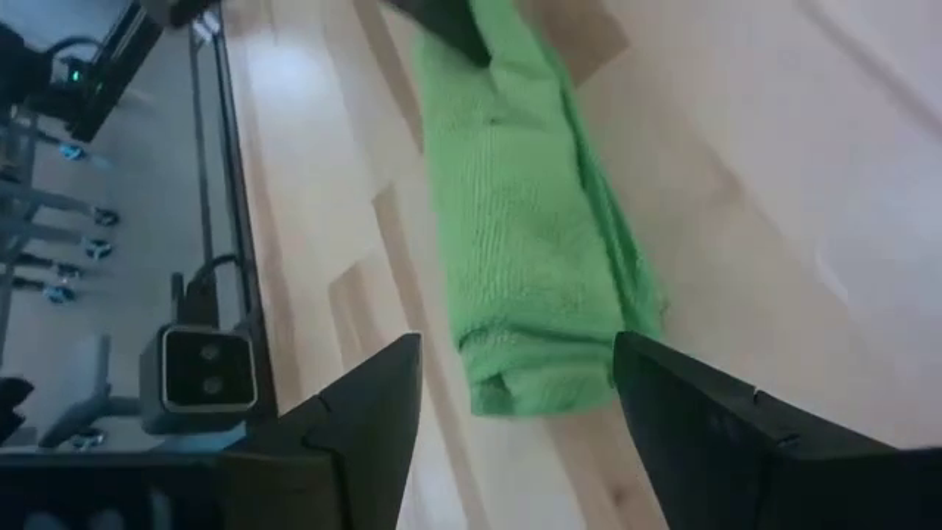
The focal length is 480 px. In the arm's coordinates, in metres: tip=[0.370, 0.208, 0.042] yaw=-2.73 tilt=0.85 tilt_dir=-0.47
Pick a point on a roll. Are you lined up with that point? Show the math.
Roll: at (523, 251)
Spot straight below the gripper: (581, 358)
Gap right in the picture ≈ -0.012 m
Gap up in the picture ≈ 0.032 m
Picture right, in the arm's axes = (cos(yaw), sin(yaw)) = (cos(-2.73), sin(-2.73)) = (-0.916, -0.400)
Picture up, in the arm's axes = (-sin(yaw), cos(yaw)) = (0.400, -0.916)
Move = gap right · picture right + gap up · picture up = -0.012 · (-0.916, -0.400) + 0.032 · (0.400, -0.916) = (0.024, -0.025) m
New position = tip + move = (0.370, 0.208) + (0.024, -0.025) = (0.394, 0.183) m
Length of the move = √(0.024² + (-0.025)²) = 0.035 m
Lined up (within 0.02 m)? 0.035 ≥ 0.02, so no
